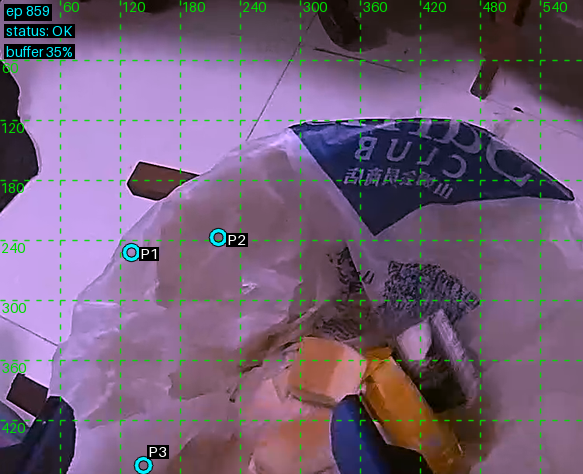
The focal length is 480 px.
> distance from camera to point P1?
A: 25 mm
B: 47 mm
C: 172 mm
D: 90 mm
C
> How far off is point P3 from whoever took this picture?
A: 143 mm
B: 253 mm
A
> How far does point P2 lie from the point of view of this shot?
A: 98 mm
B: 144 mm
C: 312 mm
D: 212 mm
D
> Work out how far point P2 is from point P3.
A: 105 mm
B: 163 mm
A
